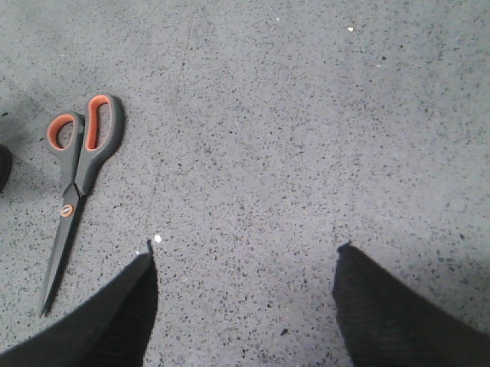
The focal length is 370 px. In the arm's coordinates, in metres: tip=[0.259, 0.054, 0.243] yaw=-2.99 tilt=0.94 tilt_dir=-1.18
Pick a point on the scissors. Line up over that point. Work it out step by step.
Scissors: pixel (82, 157)
Where the gripper would land: (318, 334)
Error right in the picture ≈ -0.181 m
Error up in the picture ≈ 0.154 m
Picture right, in the arm's axes = (cos(yaw), sin(yaw)) = (cos(-2.99), sin(-2.99)) = (-0.989, -0.151)
Picture up, in the arm's axes = (-sin(yaw), cos(yaw)) = (0.151, -0.989)
Move = error right × picture right + error up × picture up = -0.181 × (-0.989, -0.151) + 0.154 × (0.151, -0.989) = (0.202, -0.125) m
New position = tip + move = (0.259, 0.054) + (0.202, -0.125) = (0.461, -0.071) m
Length of the move = √(0.202² + (-0.125)²) = 0.238 m
Lined up to begin with (within 0.02 m)? 0.238 ≥ 0.02, so no
